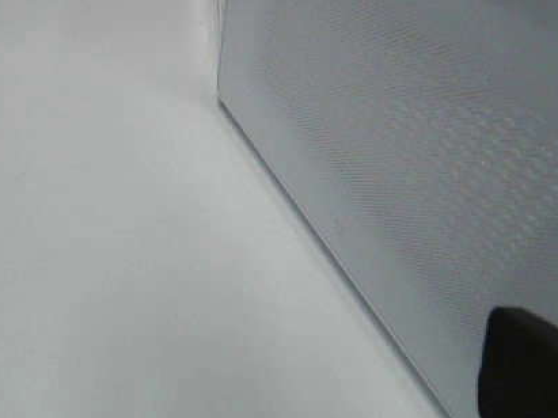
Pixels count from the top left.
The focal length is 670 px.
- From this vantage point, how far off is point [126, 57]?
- around 0.55 m
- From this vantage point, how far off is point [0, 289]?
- around 0.39 m
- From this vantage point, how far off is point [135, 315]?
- around 0.39 m
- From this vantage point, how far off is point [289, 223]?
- around 0.45 m
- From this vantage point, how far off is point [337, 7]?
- around 0.36 m
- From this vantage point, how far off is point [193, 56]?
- around 0.56 m
